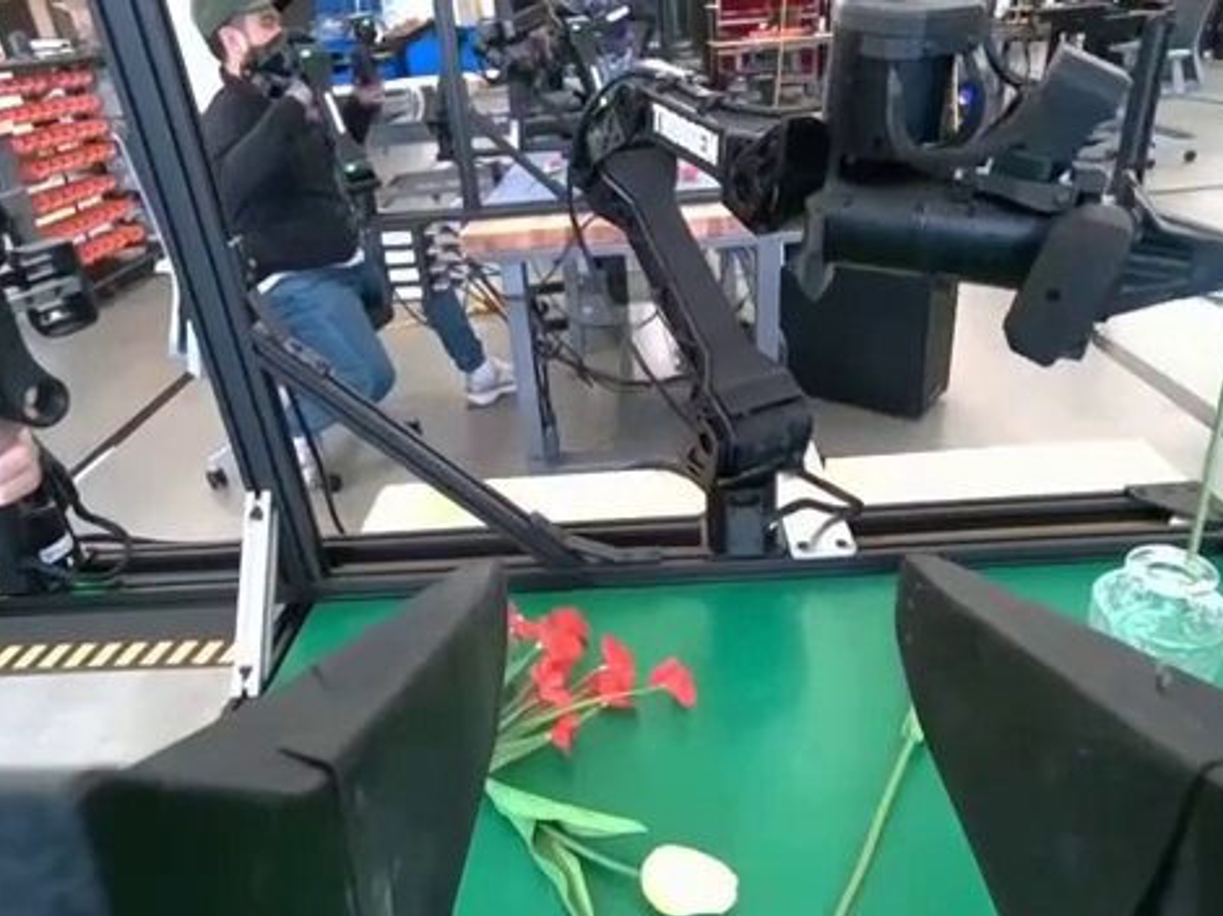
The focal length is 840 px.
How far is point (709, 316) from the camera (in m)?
0.645
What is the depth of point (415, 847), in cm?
7.5
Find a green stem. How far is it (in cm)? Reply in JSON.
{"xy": [576, 847], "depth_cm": 46.3}
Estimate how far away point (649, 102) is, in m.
0.632
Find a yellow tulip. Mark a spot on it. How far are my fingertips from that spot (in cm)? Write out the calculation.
Where the fingertips would meet: pixel (689, 604), depth ≈ 10.9 cm
Yellow tulip: pixel (685, 880), depth ≈ 42.5 cm
Forward = object depth - fingertip depth = 42.5 - 10.9 = 31.6 cm
Right of the fingertips ≈ 2.9 cm
Down from the fingertips ≈ 19.5 cm
Distance = √(forward² + right² + down²) = √(31.6² + 2.9² + 19.5²) = 37.2 cm
